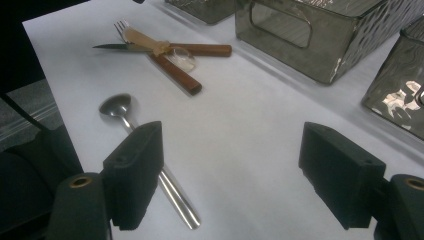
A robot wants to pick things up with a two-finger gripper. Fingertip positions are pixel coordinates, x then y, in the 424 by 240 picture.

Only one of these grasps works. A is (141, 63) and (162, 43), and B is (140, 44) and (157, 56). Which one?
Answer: A

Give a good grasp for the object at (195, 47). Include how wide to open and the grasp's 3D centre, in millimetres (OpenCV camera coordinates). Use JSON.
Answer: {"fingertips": [[132, 59], [158, 36]], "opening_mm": 59, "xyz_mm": [-93, -105, 310]}

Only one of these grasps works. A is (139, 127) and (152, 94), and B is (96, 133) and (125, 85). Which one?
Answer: B

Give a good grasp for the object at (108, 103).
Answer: [[93, 121], [140, 95]]

